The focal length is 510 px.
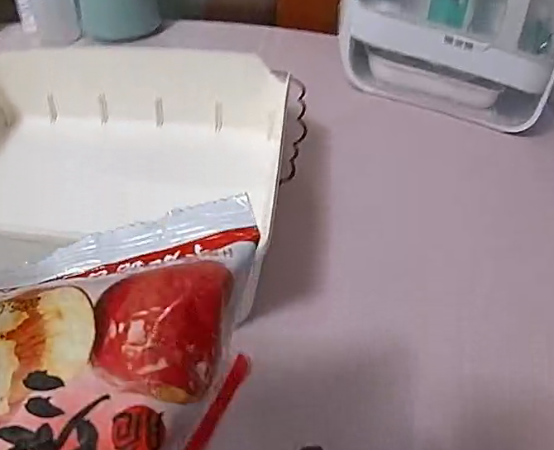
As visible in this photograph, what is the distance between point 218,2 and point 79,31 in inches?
8.50

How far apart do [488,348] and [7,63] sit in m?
0.513

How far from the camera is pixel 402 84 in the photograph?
56.4 centimetres

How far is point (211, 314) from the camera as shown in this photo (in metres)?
0.107

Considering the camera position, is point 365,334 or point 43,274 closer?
point 43,274

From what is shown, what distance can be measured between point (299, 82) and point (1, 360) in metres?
0.542

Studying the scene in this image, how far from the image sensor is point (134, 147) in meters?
0.475

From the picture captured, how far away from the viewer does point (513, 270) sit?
1.379 feet

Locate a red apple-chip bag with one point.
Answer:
(98, 414)

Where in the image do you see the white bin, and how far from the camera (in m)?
(82, 158), 0.461 m

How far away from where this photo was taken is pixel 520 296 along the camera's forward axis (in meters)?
0.401

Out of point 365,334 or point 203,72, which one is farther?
point 203,72

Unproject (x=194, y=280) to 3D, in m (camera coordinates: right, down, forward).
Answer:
(-0.018, 0.012, 0.110)

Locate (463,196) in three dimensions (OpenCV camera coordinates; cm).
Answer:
(18.6, -3.4, 47.9)

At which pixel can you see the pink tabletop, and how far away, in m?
[437,290], 0.393 m

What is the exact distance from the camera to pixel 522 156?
21.51 inches

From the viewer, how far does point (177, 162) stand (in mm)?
463

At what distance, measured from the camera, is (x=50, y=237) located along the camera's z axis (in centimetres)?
27.8

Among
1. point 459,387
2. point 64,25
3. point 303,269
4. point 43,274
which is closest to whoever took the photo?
point 43,274

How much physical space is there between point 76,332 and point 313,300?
0.287m
